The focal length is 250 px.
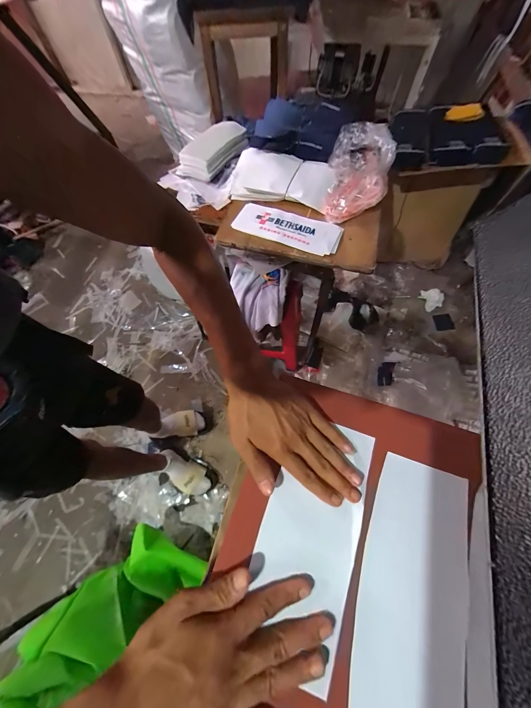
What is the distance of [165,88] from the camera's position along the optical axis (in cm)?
125.2

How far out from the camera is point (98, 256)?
5.547 feet

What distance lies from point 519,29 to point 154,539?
3111 mm

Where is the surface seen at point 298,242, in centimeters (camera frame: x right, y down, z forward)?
(8.2, -27.3, 62.2)

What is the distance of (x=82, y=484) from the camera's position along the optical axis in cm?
103.3

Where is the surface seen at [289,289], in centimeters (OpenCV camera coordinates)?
(9.7, -26.1, 101.9)

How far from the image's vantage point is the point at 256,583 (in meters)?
0.276

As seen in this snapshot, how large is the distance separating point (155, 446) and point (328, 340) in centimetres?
99.6

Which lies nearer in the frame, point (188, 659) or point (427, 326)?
point (188, 659)

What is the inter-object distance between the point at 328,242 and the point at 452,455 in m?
0.496

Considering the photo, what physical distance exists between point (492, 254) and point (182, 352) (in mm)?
1613

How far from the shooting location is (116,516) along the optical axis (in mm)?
1006

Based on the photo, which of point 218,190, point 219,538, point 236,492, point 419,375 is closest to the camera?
point 219,538

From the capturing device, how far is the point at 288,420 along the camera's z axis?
30.8 cm

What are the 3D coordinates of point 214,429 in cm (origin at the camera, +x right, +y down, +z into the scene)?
(-23.1, 34.1, 114.2)

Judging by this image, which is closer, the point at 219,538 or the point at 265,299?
the point at 219,538

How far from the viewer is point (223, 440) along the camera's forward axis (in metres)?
1.148

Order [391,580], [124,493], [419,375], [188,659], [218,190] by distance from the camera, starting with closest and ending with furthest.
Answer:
[188,659]
[391,580]
[218,190]
[124,493]
[419,375]

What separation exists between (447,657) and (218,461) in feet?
3.056

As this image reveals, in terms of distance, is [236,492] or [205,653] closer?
[205,653]

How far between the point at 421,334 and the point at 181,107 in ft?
5.499

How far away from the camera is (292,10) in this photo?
33.72 inches

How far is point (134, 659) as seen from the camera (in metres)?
0.216
